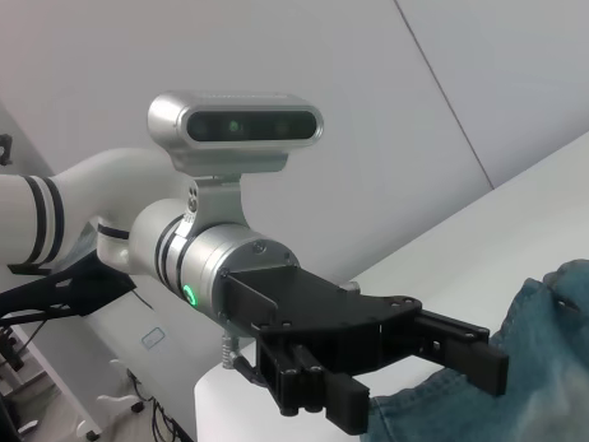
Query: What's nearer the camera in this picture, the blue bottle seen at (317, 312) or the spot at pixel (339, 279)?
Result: no blue bottle in view
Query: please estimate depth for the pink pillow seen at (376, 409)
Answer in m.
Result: not in frame
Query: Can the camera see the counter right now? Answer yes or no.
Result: yes
